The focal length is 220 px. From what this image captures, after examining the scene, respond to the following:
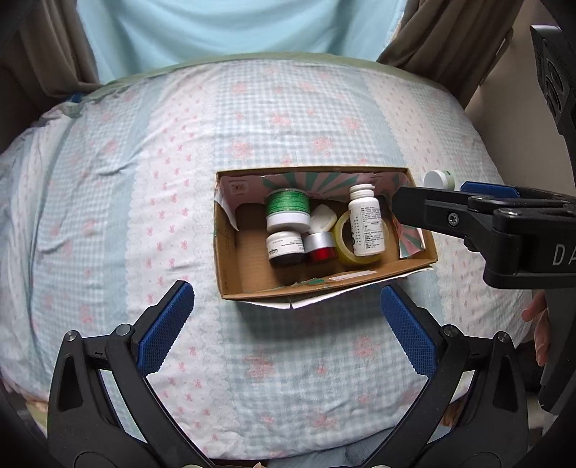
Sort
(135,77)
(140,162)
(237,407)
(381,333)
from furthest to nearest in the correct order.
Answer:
1. (135,77)
2. (140,162)
3. (381,333)
4. (237,407)

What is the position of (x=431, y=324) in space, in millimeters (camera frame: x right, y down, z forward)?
(58, 42, 69)

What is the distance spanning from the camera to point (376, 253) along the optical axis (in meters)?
0.305

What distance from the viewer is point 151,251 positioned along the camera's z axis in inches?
13.17

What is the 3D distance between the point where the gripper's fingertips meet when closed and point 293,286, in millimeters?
162

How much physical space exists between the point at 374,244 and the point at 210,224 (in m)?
0.268

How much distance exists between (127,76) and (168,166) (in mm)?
523

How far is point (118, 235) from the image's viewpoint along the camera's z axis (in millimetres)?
335

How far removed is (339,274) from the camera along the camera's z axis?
0.330m

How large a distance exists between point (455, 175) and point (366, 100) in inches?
12.66

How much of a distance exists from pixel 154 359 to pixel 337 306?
31.8cm

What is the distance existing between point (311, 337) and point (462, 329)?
0.348 metres

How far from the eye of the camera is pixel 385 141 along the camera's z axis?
474 mm

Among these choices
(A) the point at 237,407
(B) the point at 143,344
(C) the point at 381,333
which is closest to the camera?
(B) the point at 143,344

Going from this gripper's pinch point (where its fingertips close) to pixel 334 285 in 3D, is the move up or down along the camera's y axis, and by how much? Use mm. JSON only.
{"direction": "down", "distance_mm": 44}

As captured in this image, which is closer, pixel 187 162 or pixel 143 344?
pixel 143 344

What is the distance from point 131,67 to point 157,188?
2.633 ft

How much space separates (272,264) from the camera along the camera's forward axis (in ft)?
1.070

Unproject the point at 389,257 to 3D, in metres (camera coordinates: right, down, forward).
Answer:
(0.184, 0.067, 0.375)

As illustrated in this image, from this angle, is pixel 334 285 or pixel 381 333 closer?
pixel 334 285

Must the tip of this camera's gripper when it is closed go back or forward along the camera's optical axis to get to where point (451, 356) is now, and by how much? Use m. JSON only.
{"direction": "back", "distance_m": 0.080}

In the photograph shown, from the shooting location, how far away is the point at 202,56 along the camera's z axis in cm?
69.2

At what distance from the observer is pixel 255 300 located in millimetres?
251

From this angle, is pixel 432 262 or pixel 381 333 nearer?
pixel 432 262

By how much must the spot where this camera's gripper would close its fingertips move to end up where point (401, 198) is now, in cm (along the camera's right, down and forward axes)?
(5.4, -4.5, -3.4)

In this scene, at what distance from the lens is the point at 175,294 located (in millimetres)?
96

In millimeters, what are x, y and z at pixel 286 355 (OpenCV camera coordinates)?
(-5, 212, 303)
